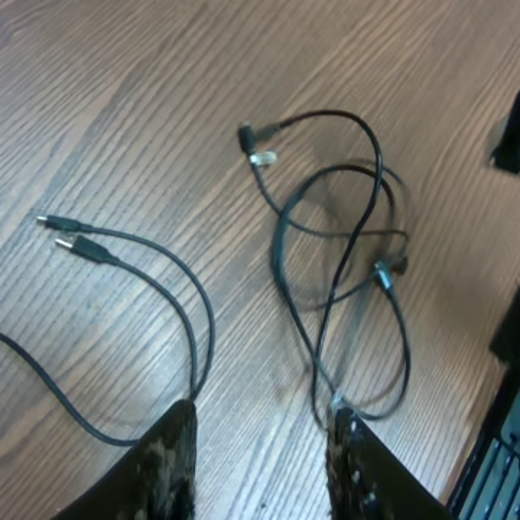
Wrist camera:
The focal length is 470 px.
Operator: Is the small plug at (83, 246) within a radius of 41 centimetres around the gripper fingertips? Format: JSON
Robot: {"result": true}
